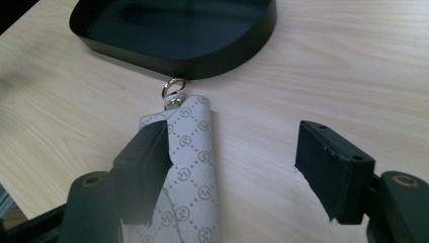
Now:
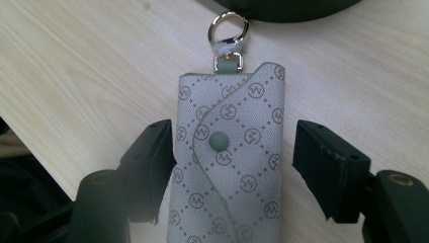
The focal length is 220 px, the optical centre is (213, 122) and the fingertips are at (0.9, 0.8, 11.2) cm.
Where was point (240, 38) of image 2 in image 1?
[180, 90]
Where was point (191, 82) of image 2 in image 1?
[146, 120]
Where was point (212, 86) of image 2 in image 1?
[160, 118]
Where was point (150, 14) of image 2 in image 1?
[125, 92]
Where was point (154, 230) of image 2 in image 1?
out of view
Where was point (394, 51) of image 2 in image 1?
[280, 77]
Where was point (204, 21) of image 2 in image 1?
[160, 87]
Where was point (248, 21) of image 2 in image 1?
[186, 80]
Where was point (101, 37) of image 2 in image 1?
[91, 113]
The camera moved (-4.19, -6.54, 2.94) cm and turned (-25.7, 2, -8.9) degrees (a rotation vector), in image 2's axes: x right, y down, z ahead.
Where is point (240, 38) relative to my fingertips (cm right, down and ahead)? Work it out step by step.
In image 1: (180, 90)
Lens distortion: small
Corrected for the turn = (180, 90) rotated by (25.7, -2, 8.9) degrees = (180, -33)
Shift in y = -33 − 38 = -71 px
Pixels from centre = -33 − 122 = -155 px
Depth = (focal length × move down − pixels from centre × move ahead) / shift = (220 × (-6.54) − (-155) × 2.94) / (-71) = (-1438.8 − (-455.7)) / (-71) = -983.1 / (-71) = 13.8 cm
Right of the camera = (x − centre x) × depth / focal length = (240 − 213) × 13.8 / 220 = 1.7 cm
Down from the camera = (y − centre y) × depth / focal length = (38 − 122) × 13.8 / 220 = -5.3 cm
Offset = (right, down, depth) − fingertips = (1.7, -5.3, 13.8) − (0.9, 0.8, 11.2) = (0.8, -6.1, 2.6) cm
Between the fingers? no
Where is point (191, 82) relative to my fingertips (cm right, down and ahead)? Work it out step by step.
In image 1: (146, 120)
Lens distortion: small
Corrected for the turn = (146, 120) rotated by (25.7, -2, 8.9) degrees = (138, 0)
Shift in y = 0 − 82 = -82 px
Pixels from centre = 0 − 122 = -122 px
Depth = (focal length × move down − pixels from centre × move ahead) / shift = (220 × (-6.54) − (-122) × 2.94) / (-82) = (-1438.8 − (-358.68)) / (-82) = -1080.12 / (-82) = 13.2 cm
Right of the camera = (x − centre x) × depth / focal length = (191 − 213) × 13.2 / 220 = -1.3 cm
Down from the camera = (y − centre y) × depth / focal length = (82 − 122) × 13.2 / 220 = -2.4 cm
Offset = (right, down, depth) − fingertips = (-1.3, -2.4, 13.2) − (0.9, 0.8, 11.2) = (-2.2, -3.2, 2.0) cm
Between the fingers? no
